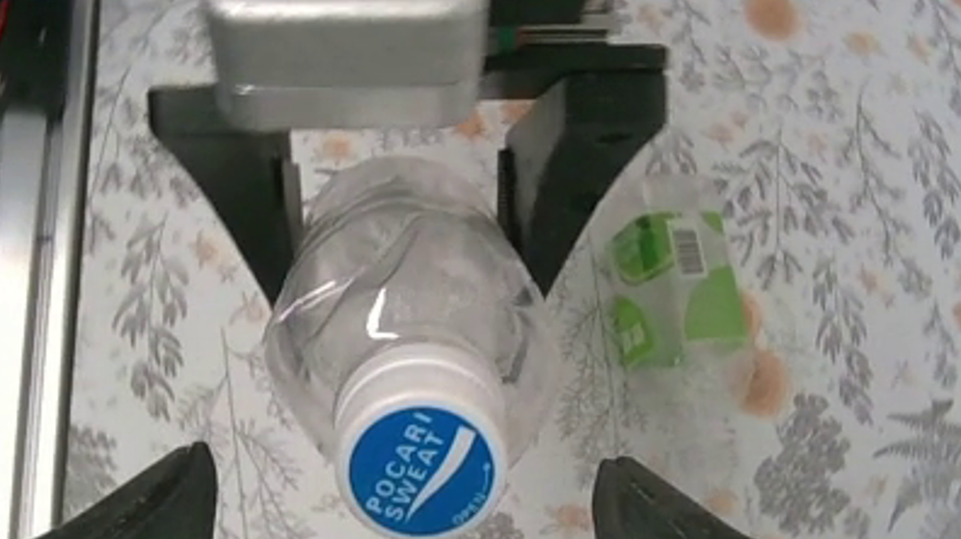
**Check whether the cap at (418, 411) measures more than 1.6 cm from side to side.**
yes

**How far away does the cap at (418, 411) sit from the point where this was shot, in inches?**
The cap at (418, 411) sits about 6.1 in away.

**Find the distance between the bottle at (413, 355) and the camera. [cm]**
I'd say 16.6 cm.

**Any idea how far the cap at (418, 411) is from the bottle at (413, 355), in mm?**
Approximately 14 mm.

